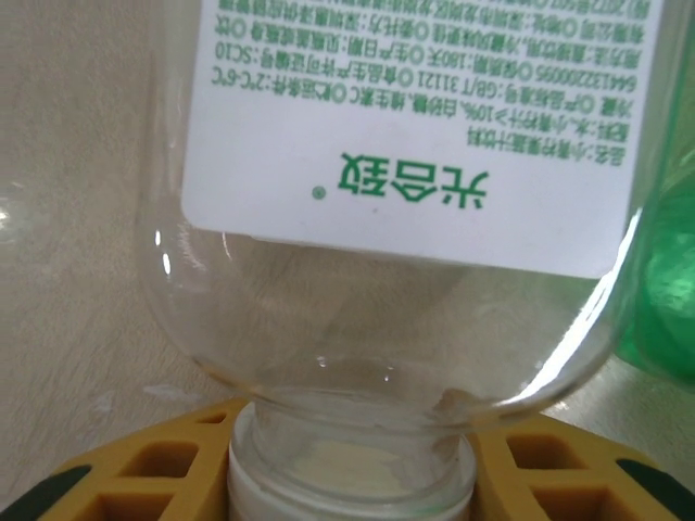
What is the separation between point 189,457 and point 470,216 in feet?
0.199

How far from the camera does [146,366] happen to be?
0.321 feet

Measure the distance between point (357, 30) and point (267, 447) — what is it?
0.059 metres

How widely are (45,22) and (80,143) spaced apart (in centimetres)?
2.6

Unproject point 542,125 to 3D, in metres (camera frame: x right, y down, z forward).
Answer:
(0.025, -0.017, 0.052)

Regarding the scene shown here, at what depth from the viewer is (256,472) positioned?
0.061 metres

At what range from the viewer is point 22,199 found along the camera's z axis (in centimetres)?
9.3

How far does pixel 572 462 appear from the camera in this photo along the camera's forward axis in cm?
6.4

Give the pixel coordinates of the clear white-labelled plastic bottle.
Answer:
(403,119)

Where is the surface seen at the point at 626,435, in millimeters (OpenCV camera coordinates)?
(69, 43, 102)

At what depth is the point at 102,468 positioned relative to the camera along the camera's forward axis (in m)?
0.063

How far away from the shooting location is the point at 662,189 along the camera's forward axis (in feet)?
0.306

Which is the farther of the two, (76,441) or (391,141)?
(76,441)

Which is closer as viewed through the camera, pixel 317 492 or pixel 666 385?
pixel 317 492

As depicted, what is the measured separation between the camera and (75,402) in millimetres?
99

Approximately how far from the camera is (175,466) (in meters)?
0.073

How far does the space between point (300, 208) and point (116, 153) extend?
0.203 feet
